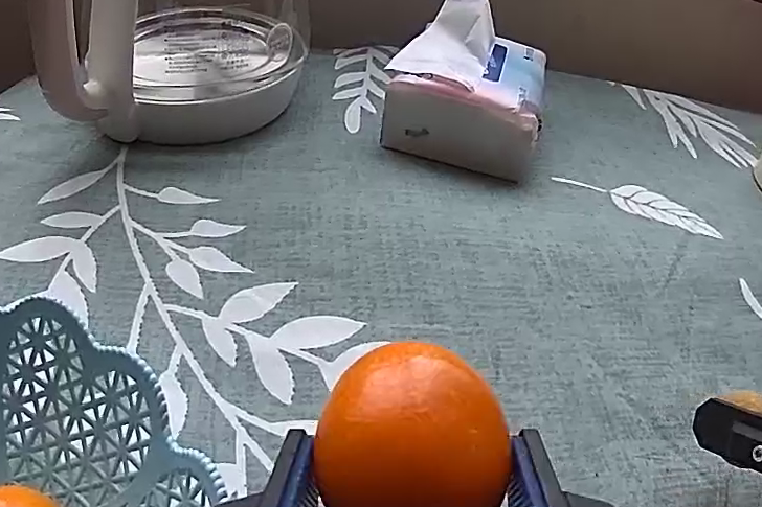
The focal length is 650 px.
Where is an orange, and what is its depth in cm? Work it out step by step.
Pixel: (412, 451)
Edge pixels: (313, 449), (511, 449)
Size in pixels = 511 - 313 = 198 px
True size ≈ 3.5 cm
Depth = focal length * true size / size in pixels = 650 * 3.5 / 198 = 11.5 cm
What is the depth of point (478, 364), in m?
0.267
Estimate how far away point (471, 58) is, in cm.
40.0
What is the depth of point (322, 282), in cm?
28.8
